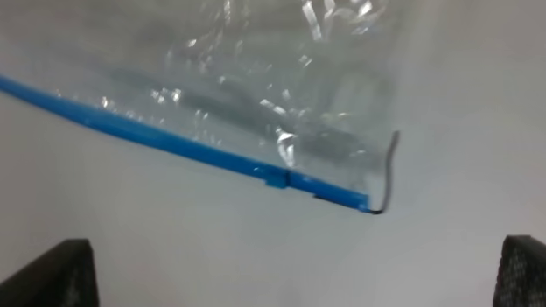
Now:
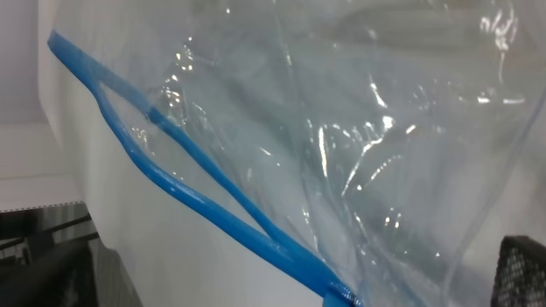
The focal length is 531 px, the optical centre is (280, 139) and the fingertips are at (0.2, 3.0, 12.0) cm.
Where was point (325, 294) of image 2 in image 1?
[265, 177]
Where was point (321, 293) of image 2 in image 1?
[262, 177]
